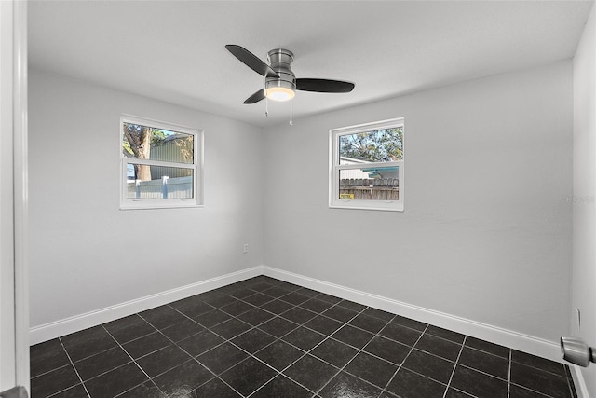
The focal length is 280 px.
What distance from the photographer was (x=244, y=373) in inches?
83.4

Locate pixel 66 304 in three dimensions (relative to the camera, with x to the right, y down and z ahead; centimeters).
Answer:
(-222, 101, 267)

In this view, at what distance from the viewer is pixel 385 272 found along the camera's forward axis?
10.7 feet

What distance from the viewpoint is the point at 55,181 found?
8.55 ft

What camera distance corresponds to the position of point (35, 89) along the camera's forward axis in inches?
97.6

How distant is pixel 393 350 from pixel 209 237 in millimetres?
2638

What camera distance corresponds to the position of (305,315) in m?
3.11

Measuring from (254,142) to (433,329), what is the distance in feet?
11.4

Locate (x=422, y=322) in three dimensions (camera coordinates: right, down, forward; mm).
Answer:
(1314, 1309, 2951)

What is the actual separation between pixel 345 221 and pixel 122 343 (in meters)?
2.64

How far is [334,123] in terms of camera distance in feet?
12.1

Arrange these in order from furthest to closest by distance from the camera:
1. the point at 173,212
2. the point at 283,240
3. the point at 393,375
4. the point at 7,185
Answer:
the point at 283,240 → the point at 173,212 → the point at 393,375 → the point at 7,185

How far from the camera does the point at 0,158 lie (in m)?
0.46

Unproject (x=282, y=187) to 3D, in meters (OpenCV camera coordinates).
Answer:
(-0.24, -0.17, 4.33)

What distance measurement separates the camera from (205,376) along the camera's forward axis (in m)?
2.08

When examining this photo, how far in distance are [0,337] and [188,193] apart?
348cm

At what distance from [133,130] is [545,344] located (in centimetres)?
452

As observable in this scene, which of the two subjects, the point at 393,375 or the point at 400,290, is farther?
the point at 400,290

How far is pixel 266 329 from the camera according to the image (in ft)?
9.14

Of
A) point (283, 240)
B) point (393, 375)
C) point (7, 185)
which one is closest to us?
point (7, 185)

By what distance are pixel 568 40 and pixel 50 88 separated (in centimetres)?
422

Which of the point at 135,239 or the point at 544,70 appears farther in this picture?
the point at 135,239

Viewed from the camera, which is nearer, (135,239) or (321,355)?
(321,355)
